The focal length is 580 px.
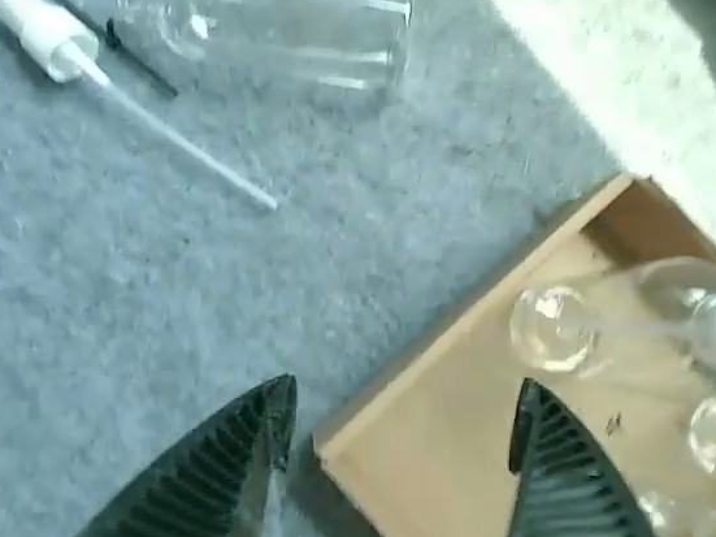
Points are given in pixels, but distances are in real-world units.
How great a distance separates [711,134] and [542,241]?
0.106 meters

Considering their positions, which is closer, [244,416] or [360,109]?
[244,416]

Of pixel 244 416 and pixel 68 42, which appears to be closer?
pixel 244 416

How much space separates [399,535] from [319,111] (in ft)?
0.549

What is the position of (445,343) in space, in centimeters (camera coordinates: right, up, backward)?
(2.9, -2.5, -19.7)

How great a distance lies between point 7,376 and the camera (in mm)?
223

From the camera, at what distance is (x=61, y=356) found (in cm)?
22.5

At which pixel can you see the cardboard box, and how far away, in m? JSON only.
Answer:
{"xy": [468, 388], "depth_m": 0.232}

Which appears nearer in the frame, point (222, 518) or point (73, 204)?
point (222, 518)

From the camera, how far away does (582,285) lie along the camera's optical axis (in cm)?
24.0

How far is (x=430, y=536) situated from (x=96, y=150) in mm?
201

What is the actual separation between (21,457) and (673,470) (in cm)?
25.6

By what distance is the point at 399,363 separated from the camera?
0.220 metres

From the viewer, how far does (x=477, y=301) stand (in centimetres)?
20.7

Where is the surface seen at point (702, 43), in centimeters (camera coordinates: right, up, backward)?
(15.1, 9.8, -26.1)

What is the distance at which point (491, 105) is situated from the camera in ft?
0.819

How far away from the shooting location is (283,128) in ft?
0.792

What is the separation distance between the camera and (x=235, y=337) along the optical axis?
0.756 ft
